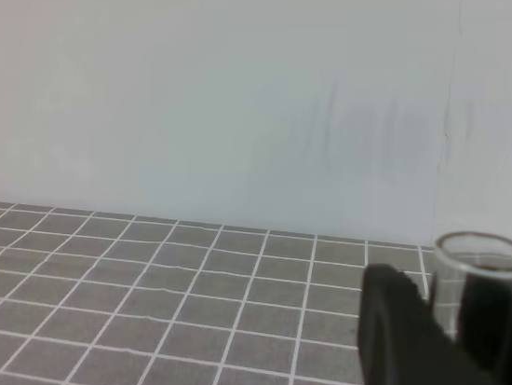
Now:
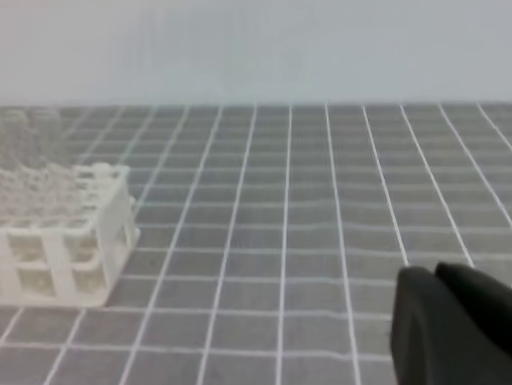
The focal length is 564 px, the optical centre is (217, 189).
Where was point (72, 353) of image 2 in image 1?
out of view
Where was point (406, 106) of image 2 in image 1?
out of view
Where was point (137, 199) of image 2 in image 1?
out of view
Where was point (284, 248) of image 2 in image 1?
out of view
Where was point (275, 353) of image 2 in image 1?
out of view
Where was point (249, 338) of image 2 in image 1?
out of view
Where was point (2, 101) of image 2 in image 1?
[100, 208]
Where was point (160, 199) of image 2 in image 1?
out of view
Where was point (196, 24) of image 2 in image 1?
[396, 139]
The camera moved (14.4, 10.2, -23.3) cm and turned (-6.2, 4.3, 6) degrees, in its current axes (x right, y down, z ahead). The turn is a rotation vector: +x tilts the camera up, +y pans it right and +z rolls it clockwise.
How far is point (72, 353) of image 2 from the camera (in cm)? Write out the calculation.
Same point in image 1: out of view, so can't triangulate
Depth by eye ≈ 38.0 cm
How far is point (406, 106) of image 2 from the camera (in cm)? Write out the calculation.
Same point in image 1: out of view, so can't triangulate
Depth by eye ≈ 74.9 cm
